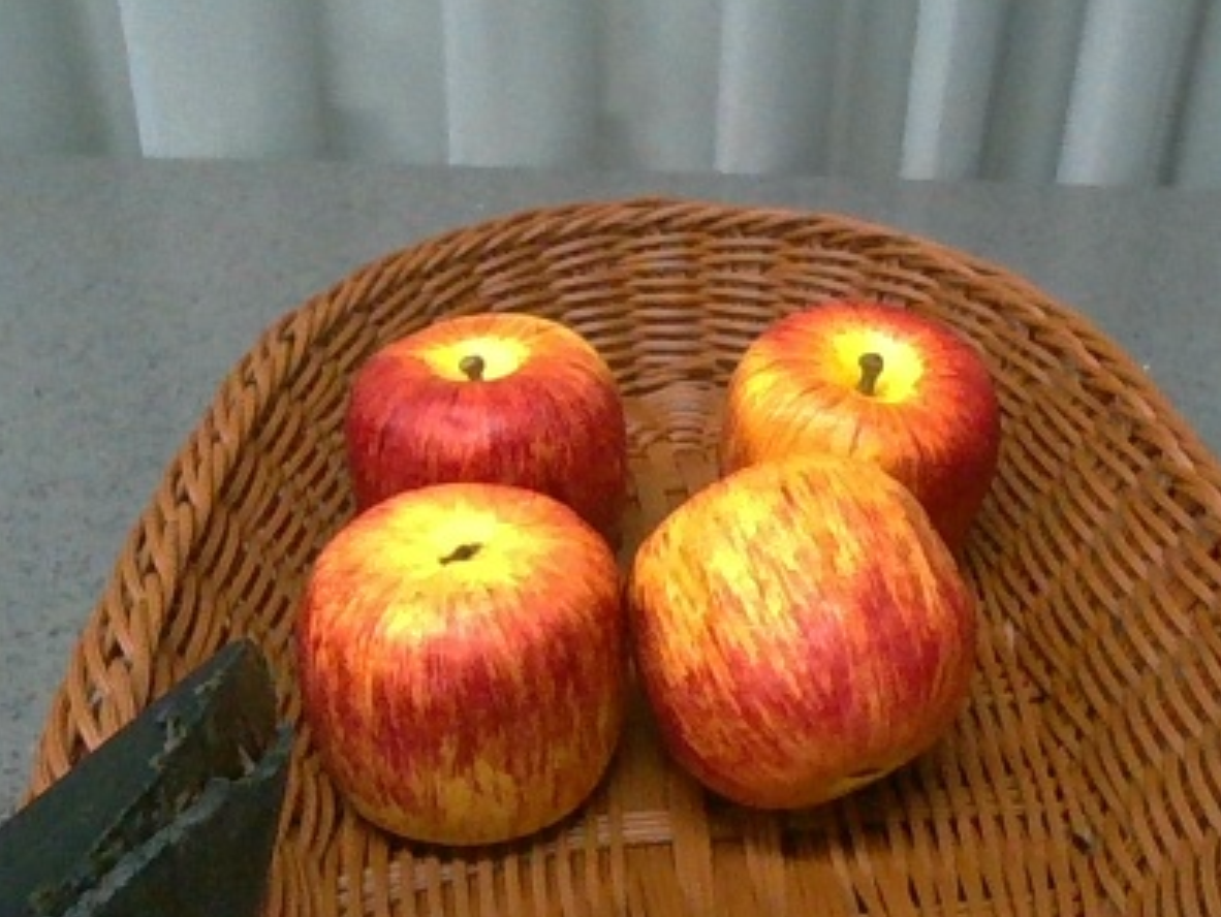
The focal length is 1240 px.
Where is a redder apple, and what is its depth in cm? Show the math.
Pixel: (463, 611)
Edges: (448, 484), (477, 839)
Span in pixels = sqrt((477 - 448)^2 + (839 - 484)^2) = 356 px
Real span ≈ 7.1 cm
Depth = focal length * real span / span in pixels = 1240 * 7.1 / 356 = 24.7 cm
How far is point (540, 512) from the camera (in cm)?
25.7
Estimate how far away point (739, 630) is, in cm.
23.0
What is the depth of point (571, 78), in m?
0.644
